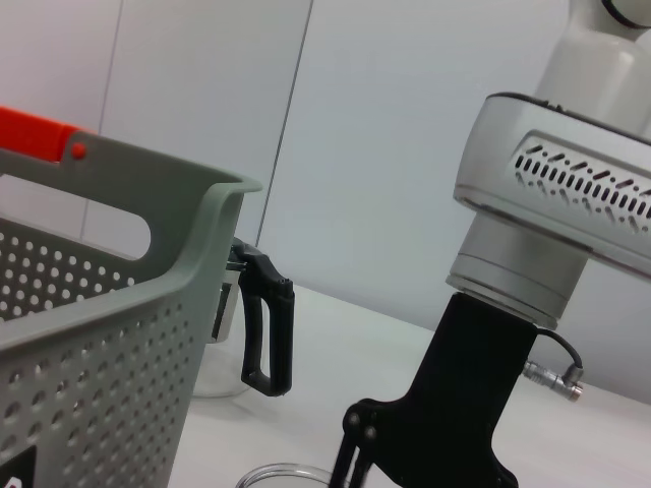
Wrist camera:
Query: Give the depth of pixel 418,198 relative to the camera.
Result: Its depth is about 0.835 meters.
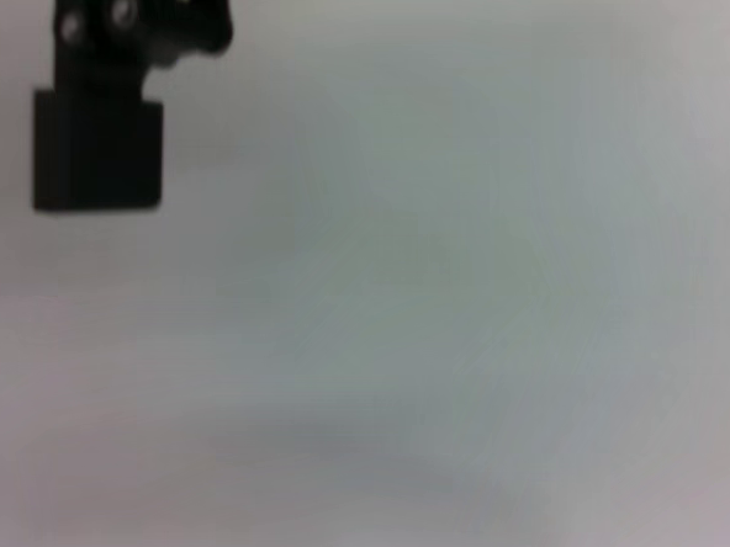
Query: Give the depth of pixel 506,212 relative to the camera.
Result: Its depth is about 0.248 meters.
